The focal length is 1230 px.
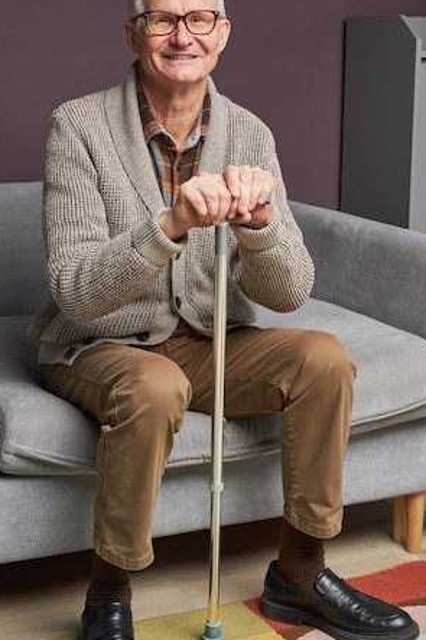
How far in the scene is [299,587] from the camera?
2.21m

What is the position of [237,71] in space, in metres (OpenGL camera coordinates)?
(0.07, 0.67, -3.30)

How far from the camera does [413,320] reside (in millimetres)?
2614

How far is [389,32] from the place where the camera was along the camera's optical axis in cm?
317

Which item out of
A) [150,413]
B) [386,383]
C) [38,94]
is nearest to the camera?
[150,413]

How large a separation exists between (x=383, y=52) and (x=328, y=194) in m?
0.46

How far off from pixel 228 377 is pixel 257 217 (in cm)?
34

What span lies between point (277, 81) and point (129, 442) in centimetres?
165

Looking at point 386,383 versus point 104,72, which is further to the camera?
point 104,72

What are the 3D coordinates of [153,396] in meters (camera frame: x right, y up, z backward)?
(-0.10, -0.12, -1.99)

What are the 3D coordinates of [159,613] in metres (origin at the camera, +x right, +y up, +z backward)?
(-0.10, -0.53, -2.26)

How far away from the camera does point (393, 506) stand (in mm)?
2626

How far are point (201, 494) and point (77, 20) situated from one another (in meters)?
1.35

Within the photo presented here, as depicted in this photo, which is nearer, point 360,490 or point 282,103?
point 360,490

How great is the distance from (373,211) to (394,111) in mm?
286

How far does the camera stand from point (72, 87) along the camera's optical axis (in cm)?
309

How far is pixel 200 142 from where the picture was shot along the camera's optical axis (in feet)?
7.55

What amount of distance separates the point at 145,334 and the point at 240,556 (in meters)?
0.57

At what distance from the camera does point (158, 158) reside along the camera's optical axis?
2.27m

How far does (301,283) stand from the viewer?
7.24 ft

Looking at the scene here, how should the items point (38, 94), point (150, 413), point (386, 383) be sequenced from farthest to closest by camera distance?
point (38, 94)
point (386, 383)
point (150, 413)

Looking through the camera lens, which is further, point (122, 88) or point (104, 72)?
point (104, 72)

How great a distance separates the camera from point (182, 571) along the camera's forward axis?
2.44 metres
